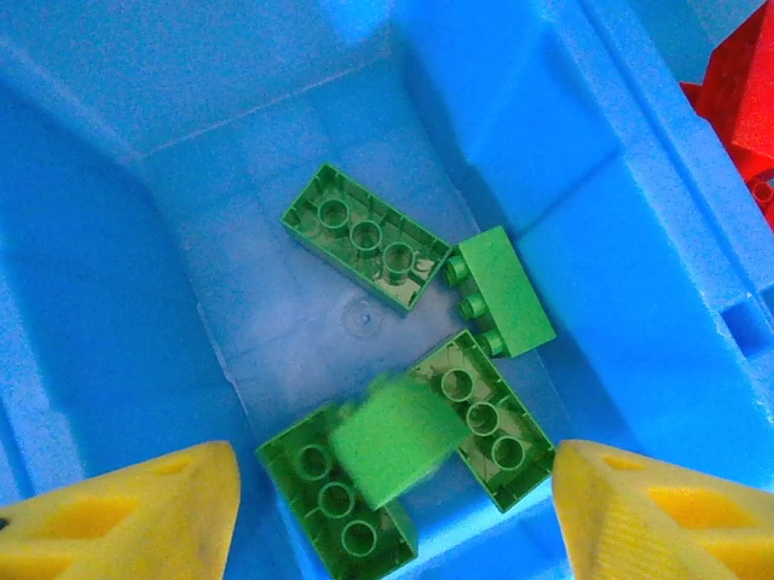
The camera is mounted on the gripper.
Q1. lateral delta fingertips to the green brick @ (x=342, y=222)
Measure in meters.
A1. 0.020 left

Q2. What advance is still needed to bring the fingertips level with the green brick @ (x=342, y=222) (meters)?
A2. 0.111

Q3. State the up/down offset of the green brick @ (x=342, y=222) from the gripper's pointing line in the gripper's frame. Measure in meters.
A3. 0.014 up

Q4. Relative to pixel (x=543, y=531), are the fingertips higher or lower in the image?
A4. higher

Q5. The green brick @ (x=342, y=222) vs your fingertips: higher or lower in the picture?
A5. higher

